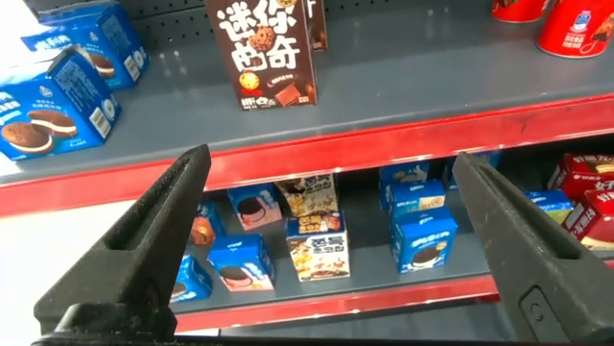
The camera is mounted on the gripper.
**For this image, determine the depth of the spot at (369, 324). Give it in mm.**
966 mm.

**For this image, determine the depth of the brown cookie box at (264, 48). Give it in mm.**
314 mm.

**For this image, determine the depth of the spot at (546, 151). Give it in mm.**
787 mm.

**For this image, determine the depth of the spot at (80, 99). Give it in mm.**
342 mm.

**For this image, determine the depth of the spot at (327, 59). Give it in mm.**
439 mm.

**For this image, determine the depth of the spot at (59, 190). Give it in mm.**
354 mm.

